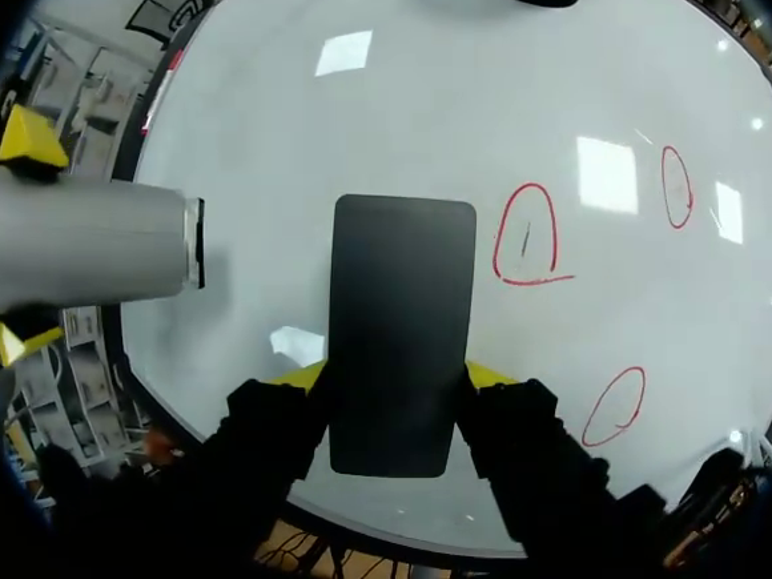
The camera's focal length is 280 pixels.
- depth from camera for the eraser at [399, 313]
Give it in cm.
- 8.6 centimetres
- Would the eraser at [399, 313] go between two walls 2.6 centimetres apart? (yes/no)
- no
